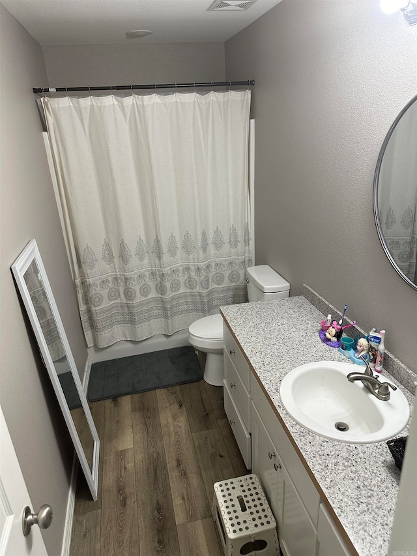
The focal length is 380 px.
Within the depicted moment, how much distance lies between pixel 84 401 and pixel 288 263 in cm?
151

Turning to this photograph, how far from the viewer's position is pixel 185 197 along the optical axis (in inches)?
113

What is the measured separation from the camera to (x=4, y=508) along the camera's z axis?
827 mm

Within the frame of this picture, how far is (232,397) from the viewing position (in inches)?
88.9

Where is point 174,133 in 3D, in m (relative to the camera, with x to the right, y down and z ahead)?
(-0.24, -1.01, 2.71)

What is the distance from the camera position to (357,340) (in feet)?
5.79

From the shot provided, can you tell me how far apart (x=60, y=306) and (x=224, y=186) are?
1.45m

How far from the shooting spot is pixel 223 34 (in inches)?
110

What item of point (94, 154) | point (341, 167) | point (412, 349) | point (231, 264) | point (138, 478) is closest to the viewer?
point (412, 349)

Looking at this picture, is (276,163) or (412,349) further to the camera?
(276,163)

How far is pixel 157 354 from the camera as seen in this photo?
10.7 ft

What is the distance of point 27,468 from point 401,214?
1674 millimetres

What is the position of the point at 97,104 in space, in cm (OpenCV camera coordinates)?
(-73, -113, 251)

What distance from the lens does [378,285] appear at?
5.38 feet

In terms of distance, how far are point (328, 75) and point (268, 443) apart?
1.68m

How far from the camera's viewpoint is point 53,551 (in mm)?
1608

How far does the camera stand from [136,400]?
2775mm

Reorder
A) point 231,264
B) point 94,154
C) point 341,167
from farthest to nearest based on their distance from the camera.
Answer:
point 231,264, point 94,154, point 341,167

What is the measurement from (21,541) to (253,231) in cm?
252

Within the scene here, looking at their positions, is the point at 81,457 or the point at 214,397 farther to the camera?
the point at 214,397

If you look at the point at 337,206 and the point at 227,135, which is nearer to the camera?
the point at 337,206

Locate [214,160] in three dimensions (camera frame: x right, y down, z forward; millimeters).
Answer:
(41, -863, 2826)

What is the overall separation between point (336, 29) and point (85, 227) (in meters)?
1.94
